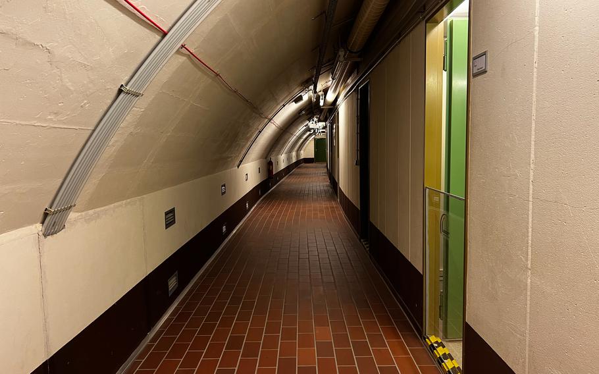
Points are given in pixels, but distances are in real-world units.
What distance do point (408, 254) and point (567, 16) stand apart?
270cm

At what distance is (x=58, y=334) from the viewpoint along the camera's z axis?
2.23 m

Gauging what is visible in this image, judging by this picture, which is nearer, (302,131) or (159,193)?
(159,193)

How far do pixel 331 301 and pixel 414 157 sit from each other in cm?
183

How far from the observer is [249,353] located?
333cm

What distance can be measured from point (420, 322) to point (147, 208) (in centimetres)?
259

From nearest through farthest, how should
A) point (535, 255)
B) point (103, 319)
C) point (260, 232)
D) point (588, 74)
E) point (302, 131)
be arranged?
point (588, 74)
point (535, 255)
point (103, 319)
point (260, 232)
point (302, 131)

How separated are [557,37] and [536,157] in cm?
48

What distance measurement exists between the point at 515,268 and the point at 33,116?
7.26ft

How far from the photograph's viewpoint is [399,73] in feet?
13.5

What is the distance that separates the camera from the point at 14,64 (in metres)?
1.41

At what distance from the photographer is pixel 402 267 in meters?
4.14

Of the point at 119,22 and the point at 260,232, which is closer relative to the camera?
the point at 119,22

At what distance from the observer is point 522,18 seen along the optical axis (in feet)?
5.92

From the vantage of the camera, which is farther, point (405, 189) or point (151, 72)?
point (405, 189)

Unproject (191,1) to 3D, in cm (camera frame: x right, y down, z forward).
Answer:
(-59, -100, 220)

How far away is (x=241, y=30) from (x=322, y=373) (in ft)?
8.79

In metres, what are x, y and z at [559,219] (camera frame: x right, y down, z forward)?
(1.00, 0.13, 1.58)

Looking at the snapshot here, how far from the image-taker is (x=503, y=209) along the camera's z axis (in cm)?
201

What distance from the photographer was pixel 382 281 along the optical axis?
5000mm

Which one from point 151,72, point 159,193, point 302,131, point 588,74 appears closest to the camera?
point 588,74

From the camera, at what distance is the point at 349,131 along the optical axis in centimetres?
862

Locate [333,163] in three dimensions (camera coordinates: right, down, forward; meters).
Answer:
(1.34, -0.92, 16.06)
